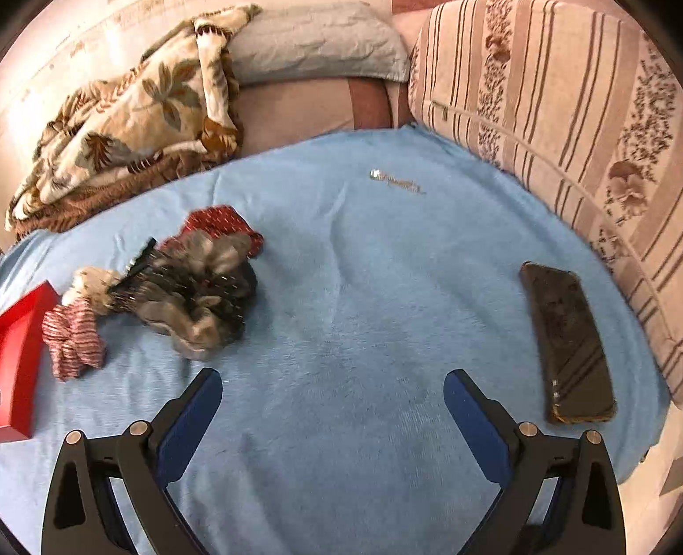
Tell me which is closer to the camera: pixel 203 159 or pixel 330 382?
pixel 330 382

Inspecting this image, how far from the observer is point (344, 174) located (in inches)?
15.26

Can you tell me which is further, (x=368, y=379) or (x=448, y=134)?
(x=448, y=134)

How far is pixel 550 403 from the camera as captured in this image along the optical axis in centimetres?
13.5

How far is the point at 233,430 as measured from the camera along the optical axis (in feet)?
0.48

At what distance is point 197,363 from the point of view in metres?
0.18

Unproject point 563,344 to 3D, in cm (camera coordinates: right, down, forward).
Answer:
(18.4, 5.1, 16.3)

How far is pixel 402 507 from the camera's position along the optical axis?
4.32 inches

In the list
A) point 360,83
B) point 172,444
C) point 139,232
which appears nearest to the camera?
point 172,444

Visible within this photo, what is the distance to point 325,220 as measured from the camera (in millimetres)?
303

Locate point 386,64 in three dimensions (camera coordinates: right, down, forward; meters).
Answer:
(0.100, -0.465, 0.448)

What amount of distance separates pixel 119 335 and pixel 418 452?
0.28 meters

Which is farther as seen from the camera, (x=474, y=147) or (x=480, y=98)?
(x=474, y=147)

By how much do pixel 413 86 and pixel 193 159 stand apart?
0.49 meters

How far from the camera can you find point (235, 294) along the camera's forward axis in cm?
20.3

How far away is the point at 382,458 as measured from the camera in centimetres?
13.3

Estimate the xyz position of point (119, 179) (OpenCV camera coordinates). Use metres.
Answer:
(-0.468, -0.220, 0.405)

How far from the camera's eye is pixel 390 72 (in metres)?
0.47

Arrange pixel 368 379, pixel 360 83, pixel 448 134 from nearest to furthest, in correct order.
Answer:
pixel 368 379 → pixel 448 134 → pixel 360 83

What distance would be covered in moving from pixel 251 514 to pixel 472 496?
0.434 ft

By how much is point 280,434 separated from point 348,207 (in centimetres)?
25.5

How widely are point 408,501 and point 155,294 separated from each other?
217mm

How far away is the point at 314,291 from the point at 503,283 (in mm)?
176
